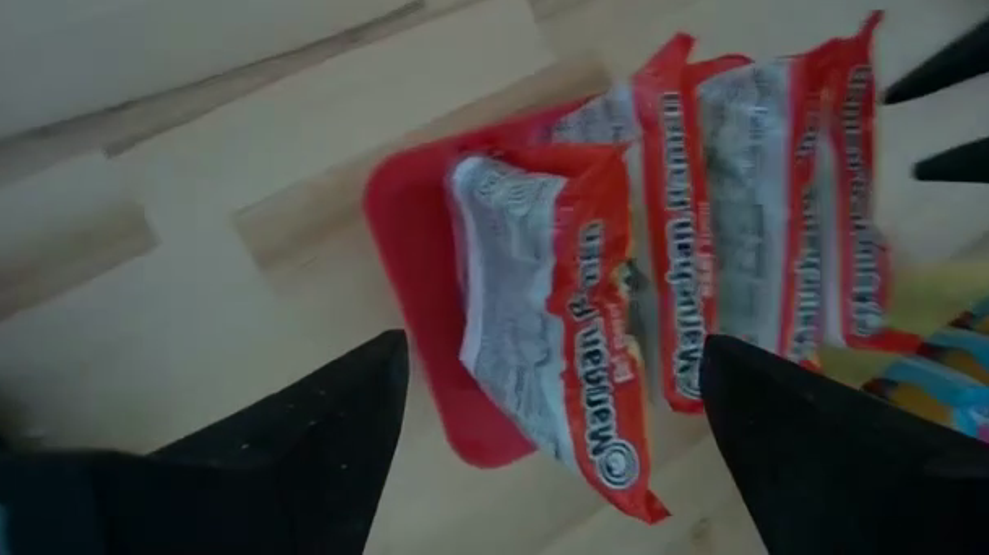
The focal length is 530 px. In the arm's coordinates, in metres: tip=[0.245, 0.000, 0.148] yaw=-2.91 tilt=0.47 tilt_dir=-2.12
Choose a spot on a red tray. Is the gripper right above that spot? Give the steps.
Red tray: pixel (414, 249)
Spot straight below the gripper: (432, 303)
Offset right in the picture ≈ -0.008 m
Offset up in the picture ≈ 0.024 m
Picture right, in the arm's axes = (cos(yaw), sin(yaw)) = (cos(-2.91), sin(-2.91)) = (-0.973, -0.230)
Picture up, in the arm's axes = (-sin(yaw), cos(yaw)) = (0.230, -0.973)
Move = offset right × picture right + offset up × picture up = -0.008 × (-0.973, -0.230) + 0.024 × (0.230, -0.973) = (0.013, -0.022) m
New position = tip + move = (0.245, 0.000) + (0.013, -0.022) = (0.258, -0.022) m
Distance to move = √(0.013² + (-0.022)²) = 0.026 m
Lined up (within 0.02 m)? 0.026 ≥ 0.02, so no
